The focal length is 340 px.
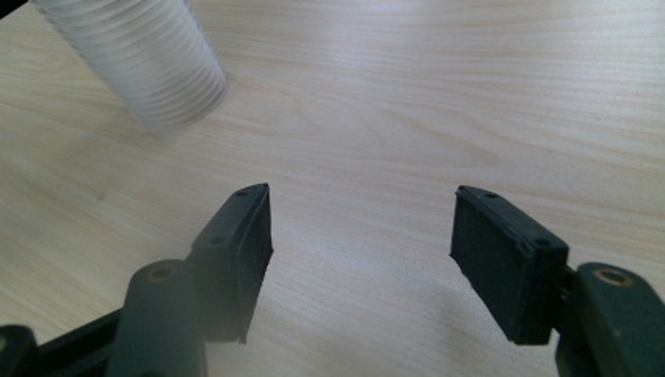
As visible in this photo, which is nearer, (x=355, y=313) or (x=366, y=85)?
(x=355, y=313)

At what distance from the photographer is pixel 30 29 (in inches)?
15.44

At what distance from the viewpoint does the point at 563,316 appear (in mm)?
70

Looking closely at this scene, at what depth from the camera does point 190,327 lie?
0.172ft

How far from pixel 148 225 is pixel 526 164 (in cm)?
19.4

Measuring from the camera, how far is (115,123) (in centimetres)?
24.6

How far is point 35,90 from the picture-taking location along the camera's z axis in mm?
304

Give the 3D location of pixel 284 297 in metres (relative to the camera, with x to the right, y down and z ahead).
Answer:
(-0.020, 0.047, 0.145)

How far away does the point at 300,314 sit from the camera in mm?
139

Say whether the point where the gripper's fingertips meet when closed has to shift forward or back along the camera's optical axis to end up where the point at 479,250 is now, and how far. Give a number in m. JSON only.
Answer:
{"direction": "back", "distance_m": 0.023}

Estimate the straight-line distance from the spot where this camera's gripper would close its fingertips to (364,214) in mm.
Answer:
48

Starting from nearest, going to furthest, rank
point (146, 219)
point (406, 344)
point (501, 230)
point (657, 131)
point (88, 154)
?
point (501, 230) < point (406, 344) < point (657, 131) < point (146, 219) < point (88, 154)

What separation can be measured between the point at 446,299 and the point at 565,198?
6.8cm

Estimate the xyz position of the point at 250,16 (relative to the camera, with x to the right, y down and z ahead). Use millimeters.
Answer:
(-71, -149, 295)

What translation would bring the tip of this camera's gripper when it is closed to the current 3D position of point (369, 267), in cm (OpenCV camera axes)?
(0.7, 2.7, 3.2)

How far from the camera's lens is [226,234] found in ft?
0.237

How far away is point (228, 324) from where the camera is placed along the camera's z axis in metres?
0.074

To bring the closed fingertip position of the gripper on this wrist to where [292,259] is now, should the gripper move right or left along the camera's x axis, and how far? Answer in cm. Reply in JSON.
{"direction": "left", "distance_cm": 2.7}

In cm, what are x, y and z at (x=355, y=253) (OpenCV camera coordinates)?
(1.0, 2.9, 14.9)

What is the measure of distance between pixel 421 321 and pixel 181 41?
0.195m

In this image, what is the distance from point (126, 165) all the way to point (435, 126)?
0.190m

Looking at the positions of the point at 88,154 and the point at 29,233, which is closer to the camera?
the point at 29,233

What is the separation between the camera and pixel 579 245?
13.1cm

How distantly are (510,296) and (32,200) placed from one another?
27.3 centimetres

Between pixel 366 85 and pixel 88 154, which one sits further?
pixel 88 154

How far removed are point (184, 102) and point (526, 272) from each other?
210 mm

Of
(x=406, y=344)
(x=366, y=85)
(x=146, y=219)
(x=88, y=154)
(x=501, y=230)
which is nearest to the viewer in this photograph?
(x=501, y=230)
